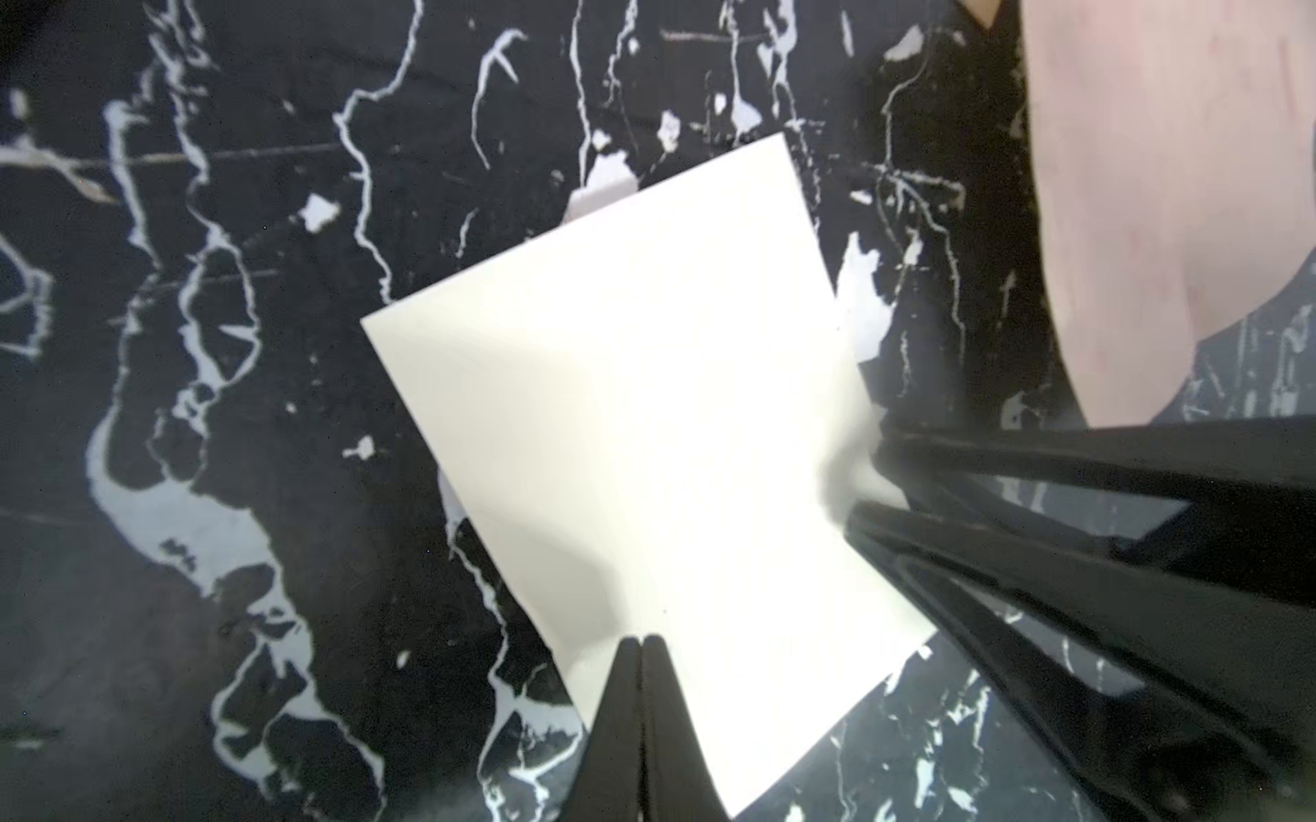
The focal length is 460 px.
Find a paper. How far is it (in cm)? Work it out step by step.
Location: (628, 383)
Opposite edges: (569, 224), (811, 744)
Apparent size = √((811 − 569)² + (744 − 224)²) = 574 px
Real size ≈ 14.4 cm
Depth = focal length × real size / apparent size = 460 × 14.4 / 574 = 11.5 cm
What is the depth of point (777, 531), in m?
0.12
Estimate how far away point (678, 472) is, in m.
0.11
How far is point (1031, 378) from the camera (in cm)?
15.1
